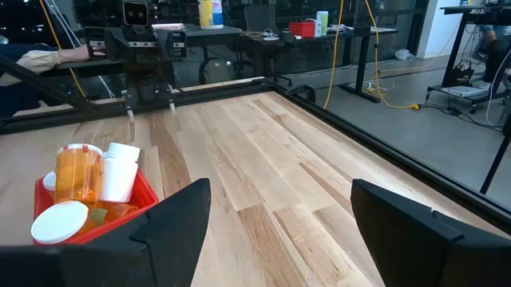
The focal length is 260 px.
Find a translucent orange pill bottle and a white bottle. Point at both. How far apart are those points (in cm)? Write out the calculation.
Translucent orange pill bottle: at (78, 168), depth: about 27.9 cm
White bottle: at (121, 155), depth: about 31.1 cm
Offset across the image: about 3.3 cm
Depth offset = 31.1 - 27.9 = 3.2 cm
Straight-line distance = sqrt(offset across the image^2 + depth offset^2) = sqrt(3.3^2 + 3.2^2) = 4.6 cm
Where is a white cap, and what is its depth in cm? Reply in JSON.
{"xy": [59, 222], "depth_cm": 24.4}
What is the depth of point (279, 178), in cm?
41.1
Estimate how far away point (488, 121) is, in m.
2.451
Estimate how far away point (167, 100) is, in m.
0.703
